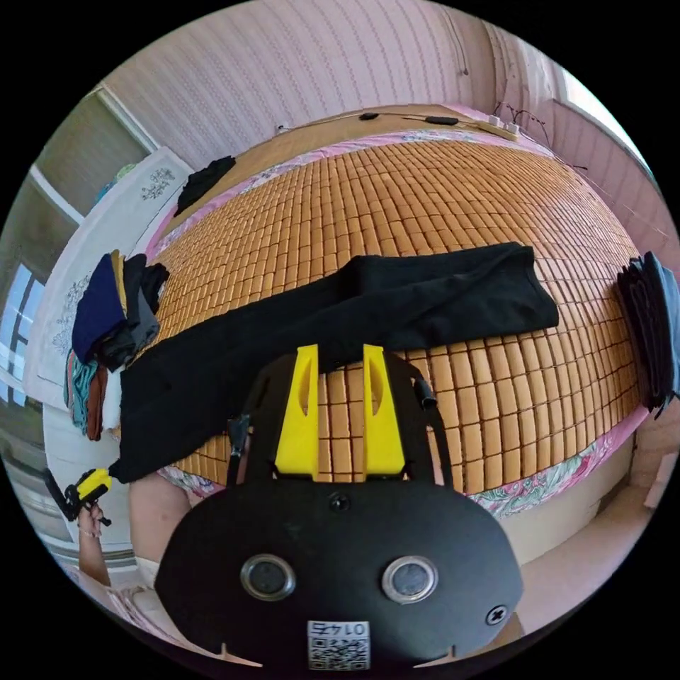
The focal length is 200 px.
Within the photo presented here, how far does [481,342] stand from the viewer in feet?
0.671

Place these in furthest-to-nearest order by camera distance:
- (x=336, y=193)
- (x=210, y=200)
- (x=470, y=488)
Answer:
(x=210, y=200), (x=336, y=193), (x=470, y=488)

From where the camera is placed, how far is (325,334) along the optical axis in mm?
246

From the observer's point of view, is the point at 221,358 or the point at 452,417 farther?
the point at 221,358

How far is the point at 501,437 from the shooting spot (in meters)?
0.166

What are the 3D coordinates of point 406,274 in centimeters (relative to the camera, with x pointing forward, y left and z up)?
(24.3, -8.6, 9.5)

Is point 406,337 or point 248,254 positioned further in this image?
point 248,254

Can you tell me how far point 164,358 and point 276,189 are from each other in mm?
572

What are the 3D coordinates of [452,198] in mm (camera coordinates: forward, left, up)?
(291, -218, 290)

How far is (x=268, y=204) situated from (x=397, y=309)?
1.660ft

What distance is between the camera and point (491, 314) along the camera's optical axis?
0.202m

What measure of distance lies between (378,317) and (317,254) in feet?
0.612

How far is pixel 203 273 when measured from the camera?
1.410 ft

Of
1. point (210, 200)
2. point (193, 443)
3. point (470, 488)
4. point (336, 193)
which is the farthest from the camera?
point (210, 200)

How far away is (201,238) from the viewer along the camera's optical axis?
0.524 metres

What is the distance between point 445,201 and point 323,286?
29.7 cm

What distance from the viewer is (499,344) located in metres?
0.197

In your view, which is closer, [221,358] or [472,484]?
[472,484]

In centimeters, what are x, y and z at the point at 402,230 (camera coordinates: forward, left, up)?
(29.3, -10.3, 19.5)

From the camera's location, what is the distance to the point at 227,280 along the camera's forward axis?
386 millimetres

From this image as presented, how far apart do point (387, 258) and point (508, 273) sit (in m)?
0.177

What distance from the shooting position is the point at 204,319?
1.192 feet

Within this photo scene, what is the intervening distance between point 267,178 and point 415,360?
2.681 feet
